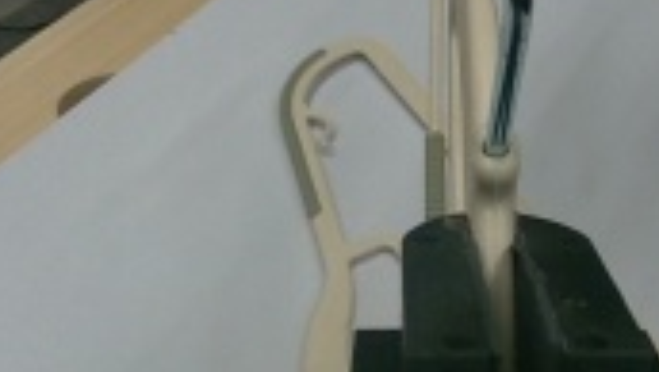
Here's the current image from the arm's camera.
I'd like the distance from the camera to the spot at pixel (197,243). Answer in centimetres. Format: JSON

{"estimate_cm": 36.5}

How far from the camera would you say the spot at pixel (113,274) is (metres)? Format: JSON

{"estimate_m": 0.357}

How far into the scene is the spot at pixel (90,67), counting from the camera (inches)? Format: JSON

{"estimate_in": 19.9}

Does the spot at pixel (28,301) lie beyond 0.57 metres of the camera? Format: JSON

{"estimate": false}

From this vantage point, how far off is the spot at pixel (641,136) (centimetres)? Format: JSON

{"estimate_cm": 38.6}

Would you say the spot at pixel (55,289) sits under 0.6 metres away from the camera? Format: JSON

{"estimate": true}

